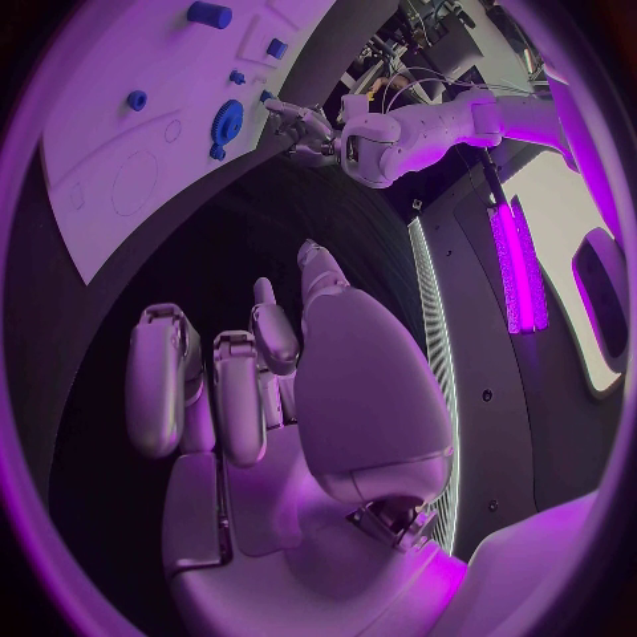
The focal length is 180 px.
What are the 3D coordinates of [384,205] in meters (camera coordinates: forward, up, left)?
(2.070, 1.194, -0.926)

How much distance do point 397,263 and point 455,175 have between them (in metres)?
1.695

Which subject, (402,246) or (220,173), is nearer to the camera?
(220,173)

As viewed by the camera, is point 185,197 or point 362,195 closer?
point 185,197

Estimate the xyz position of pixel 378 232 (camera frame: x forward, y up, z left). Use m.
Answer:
(1.551, 0.646, -0.614)

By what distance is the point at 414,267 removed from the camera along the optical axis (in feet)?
6.286

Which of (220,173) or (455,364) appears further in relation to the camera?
(455,364)

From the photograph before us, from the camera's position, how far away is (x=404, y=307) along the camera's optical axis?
1.338 metres

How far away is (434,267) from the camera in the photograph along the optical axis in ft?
5.552

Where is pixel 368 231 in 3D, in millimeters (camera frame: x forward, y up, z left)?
(1408, 589, -462)

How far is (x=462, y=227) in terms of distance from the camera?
1487mm

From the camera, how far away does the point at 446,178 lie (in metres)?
1.814

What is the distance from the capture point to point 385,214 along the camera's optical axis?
6.331 feet

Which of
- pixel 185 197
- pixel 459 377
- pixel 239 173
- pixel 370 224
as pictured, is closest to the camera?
pixel 185 197

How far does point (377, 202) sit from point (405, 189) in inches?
28.18

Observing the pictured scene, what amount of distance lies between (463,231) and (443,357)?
118.4cm

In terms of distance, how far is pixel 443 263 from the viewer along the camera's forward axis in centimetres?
158.8

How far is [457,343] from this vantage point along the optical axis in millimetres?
1186

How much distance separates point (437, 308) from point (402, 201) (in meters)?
1.553

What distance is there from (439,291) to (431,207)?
129.1cm

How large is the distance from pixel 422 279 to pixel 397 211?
1133 millimetres

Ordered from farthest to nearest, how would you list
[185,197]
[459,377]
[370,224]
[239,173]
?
1. [370,224]
2. [459,377]
3. [239,173]
4. [185,197]

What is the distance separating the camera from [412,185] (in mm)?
2075
